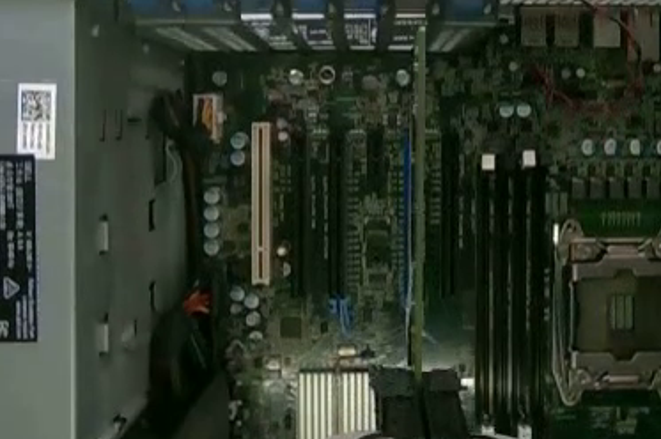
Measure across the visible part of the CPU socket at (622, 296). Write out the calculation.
Actual size ≈ 8.2 cm
Edges: (622, 240), (624, 389)
Size in the image = sqrt((624 - 622)^2 + (389 - 240)^2) = 149 px
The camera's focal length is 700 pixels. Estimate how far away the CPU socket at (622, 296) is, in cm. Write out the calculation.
Depth = focal length * actual size / size in the image = 700 * 8.2 / 149 = 38.5 cm
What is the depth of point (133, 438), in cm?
26.9
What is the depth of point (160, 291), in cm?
33.6
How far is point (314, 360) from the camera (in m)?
0.38
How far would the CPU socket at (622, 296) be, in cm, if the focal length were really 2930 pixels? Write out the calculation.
Depth = focal length * actual size / size in the image = 2930 * 8.2 / 149 = 161.2 cm
